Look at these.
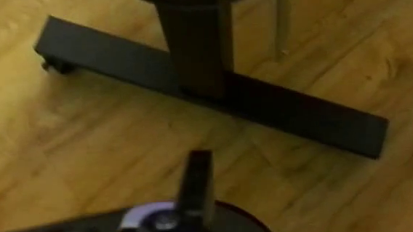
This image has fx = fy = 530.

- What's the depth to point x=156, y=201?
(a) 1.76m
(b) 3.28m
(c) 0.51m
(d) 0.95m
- d
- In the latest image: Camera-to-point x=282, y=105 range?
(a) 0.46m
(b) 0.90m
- b
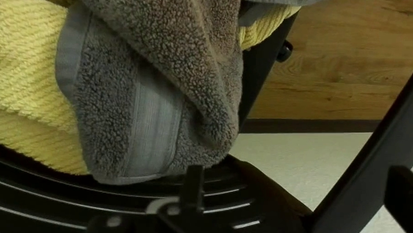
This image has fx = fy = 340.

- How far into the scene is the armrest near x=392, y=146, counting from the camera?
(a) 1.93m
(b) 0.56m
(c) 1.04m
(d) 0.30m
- d
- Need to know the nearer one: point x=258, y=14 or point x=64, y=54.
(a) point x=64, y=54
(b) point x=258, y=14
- a
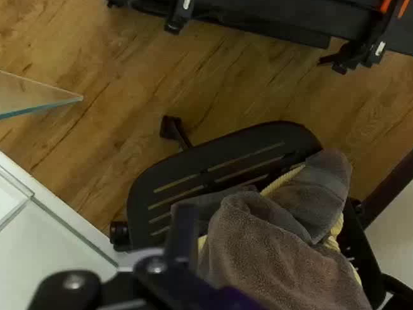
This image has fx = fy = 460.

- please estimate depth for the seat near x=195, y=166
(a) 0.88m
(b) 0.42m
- a
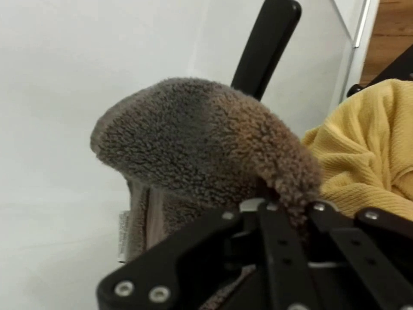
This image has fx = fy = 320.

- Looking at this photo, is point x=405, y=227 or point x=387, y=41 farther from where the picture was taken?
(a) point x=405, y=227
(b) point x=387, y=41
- b
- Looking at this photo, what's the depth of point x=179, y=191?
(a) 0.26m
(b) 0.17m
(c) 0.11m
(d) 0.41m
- b
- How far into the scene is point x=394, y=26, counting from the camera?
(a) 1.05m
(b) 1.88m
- a
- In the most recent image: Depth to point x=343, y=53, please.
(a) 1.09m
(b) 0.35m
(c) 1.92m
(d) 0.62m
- a
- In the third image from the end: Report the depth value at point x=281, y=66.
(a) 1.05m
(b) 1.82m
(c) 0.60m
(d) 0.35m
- a
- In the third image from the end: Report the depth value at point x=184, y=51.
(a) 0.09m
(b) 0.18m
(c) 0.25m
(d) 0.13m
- c
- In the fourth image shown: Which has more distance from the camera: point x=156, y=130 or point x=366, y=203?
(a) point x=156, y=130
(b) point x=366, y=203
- b
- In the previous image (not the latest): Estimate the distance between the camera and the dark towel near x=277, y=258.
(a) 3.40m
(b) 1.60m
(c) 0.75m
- c
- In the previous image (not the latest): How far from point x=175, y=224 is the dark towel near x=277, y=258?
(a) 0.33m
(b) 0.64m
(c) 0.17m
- b
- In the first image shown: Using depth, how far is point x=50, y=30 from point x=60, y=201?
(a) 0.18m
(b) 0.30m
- b
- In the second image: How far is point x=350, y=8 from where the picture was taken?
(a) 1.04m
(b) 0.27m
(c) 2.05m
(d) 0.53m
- a
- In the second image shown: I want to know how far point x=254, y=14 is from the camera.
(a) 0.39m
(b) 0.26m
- a
